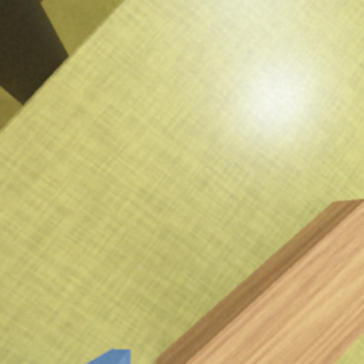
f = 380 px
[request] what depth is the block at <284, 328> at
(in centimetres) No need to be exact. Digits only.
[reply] 16
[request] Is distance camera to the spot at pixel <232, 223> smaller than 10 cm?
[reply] no
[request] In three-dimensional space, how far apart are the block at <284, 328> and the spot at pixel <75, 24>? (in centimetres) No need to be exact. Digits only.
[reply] 80
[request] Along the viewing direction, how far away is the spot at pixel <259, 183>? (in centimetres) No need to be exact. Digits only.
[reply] 20
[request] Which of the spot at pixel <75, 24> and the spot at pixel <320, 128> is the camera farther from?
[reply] spot at pixel <75, 24>
